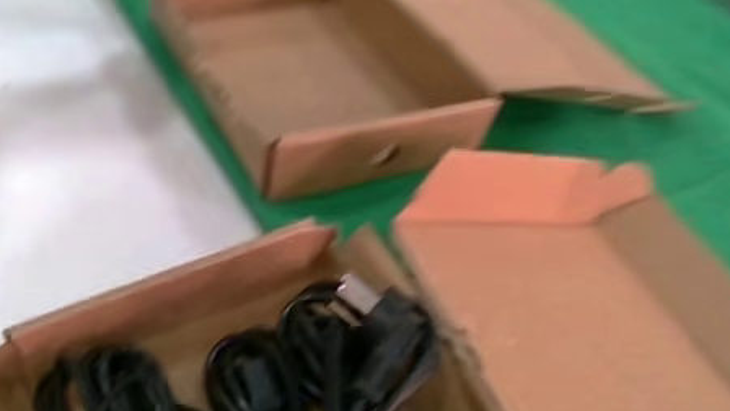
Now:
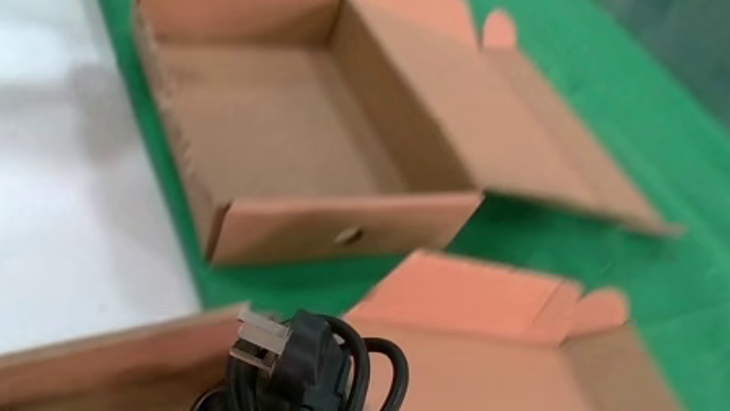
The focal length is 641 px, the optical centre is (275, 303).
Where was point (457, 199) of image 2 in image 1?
[478, 106]
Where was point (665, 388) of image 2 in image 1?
[697, 241]
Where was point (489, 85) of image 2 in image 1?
[486, 6]
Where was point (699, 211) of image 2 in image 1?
[707, 86]
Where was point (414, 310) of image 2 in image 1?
[456, 205]
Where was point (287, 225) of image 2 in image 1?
[330, 152]
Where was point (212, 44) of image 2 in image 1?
[225, 15]
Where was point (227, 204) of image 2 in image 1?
[275, 141]
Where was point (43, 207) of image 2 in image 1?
[109, 180]
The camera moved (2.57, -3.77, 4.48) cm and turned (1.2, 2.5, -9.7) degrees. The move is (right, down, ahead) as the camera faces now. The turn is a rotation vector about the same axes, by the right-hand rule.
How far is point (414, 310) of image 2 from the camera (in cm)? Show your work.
Match in image 1: (456, 205)
Lens distortion: small
Without the rotation = (456, 205) rotated by (-1.2, -2.5, 9.7) degrees = (438, 249)
Disparity in y = 249 - 310 = -61 px
Pixels from centre = 249 - 303 = -54 px
Depth = (focal length * move down - pixels from centre * move ahead) / disparity = (641 * (-3.77) - (-54) * 4.48) / (-61) = (-2416.57 - (-241.92)) / (-61) = -2174.65 / (-61) = 35.6 cm
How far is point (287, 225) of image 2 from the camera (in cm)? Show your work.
Match in image 1: (330, 152)
Lens distortion: small
Without the rotation = (330, 152) rotated by (-1.2, -2.5, 9.7) degrees = (325, 176)
Disparity in y = 176 - 225 = -49 px
Pixels from centre = 176 - 303 = -127 px
Depth = (focal length * move down - pixels from centre * move ahead) / disparity = (641 * (-3.77) - (-127) * 4.48) / (-49) = (-2416.57 - (-568.96)) / (-49) = -1847.61 / (-49) = 37.7 cm
